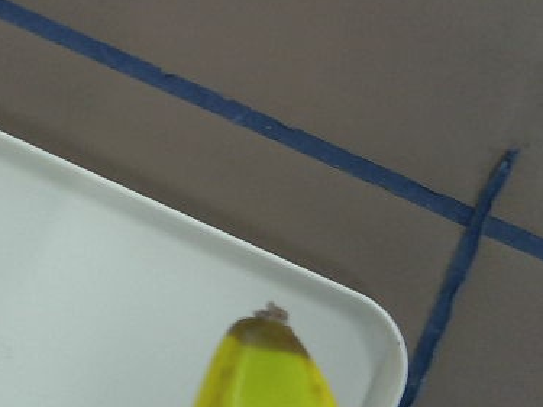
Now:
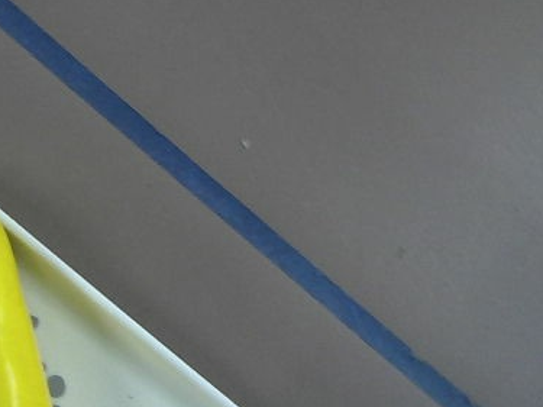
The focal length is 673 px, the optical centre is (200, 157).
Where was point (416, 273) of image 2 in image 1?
[146, 4]
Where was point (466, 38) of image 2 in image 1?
out of view
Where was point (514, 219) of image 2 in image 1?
out of view
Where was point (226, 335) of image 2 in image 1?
[0, 90]
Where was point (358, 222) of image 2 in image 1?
out of view
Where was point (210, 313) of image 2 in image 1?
out of view
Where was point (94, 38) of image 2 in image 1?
out of view
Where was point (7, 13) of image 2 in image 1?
out of view
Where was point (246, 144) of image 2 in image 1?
out of view
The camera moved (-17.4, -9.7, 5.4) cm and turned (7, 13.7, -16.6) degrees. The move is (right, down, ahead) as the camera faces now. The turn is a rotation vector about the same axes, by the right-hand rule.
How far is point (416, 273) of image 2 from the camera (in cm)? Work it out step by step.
In image 1: (146, 4)
Lens distortion: small
Without the rotation = (146, 4) rotated by (-7, -13.7, 16.6) degrees = (19, 51)
Shift in x = 19 - 416 = -397 px
Pixels from centre = 19 - 200 = -181 px
Depth = (focal length × move right - pixels from centre × move ahead) / shift = (673 × (-17.4) - (-181) × 5.4) / (-397) = (-11710.2 - (-977.4)) / (-397) = -10732.8 / (-397) = 27.0 cm
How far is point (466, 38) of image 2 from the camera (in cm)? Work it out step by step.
In image 1: out of view, so can't triangulate
Depth by eye ≈ 29.1 cm
